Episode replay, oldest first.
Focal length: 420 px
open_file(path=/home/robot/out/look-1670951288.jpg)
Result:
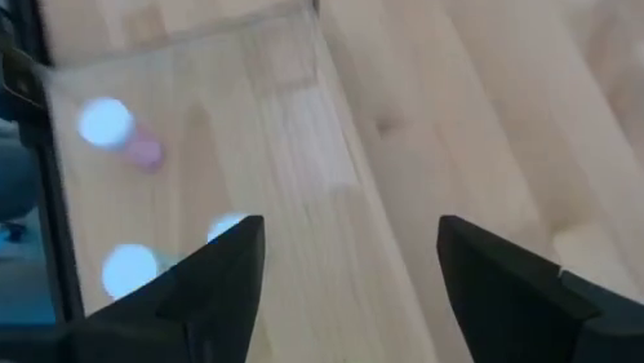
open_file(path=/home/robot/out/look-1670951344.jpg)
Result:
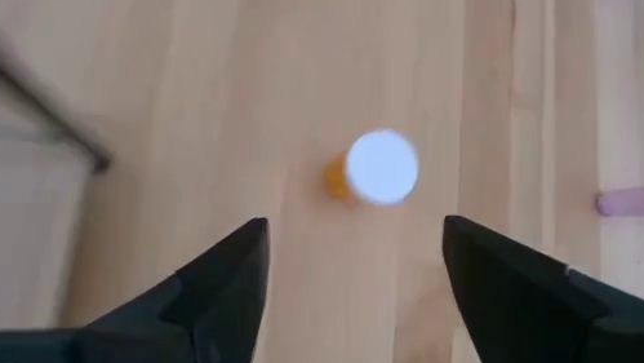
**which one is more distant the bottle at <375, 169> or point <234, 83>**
point <234, 83>

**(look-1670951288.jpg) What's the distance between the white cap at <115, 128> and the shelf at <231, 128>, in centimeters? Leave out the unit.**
8.1

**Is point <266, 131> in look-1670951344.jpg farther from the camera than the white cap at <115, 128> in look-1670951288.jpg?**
yes

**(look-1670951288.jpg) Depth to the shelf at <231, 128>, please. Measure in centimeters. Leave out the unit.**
28.3

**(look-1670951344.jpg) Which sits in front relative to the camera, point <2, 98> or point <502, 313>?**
point <502, 313>

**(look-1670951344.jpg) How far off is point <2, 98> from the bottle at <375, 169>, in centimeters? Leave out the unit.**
24.5

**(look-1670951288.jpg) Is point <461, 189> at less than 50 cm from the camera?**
yes

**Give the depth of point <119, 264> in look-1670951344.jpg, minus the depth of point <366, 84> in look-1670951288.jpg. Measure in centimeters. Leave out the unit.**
-6.1

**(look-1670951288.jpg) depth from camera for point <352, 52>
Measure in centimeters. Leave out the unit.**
34.3

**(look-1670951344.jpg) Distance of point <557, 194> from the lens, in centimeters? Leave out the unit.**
36.7

